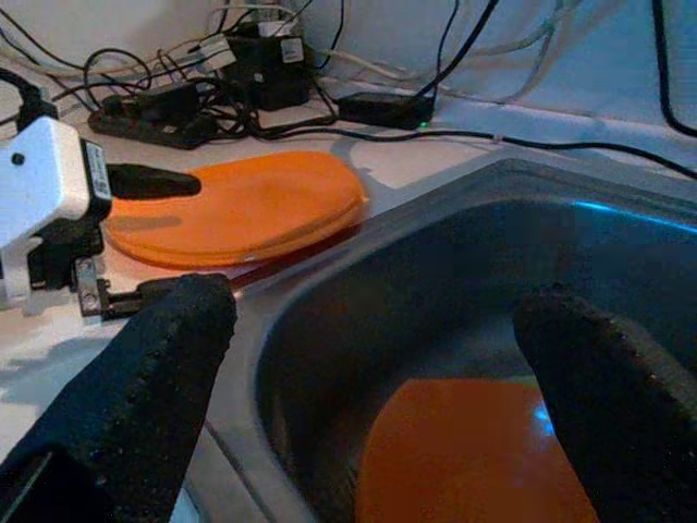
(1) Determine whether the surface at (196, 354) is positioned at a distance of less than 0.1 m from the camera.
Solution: Yes.
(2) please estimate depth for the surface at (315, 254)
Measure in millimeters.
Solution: 340 mm.
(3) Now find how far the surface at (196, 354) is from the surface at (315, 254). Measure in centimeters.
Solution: 26.1 cm.
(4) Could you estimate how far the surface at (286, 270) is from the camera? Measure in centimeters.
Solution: 32.1 cm.
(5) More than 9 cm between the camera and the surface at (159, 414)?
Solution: No.
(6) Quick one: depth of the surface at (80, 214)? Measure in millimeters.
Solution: 194 mm.
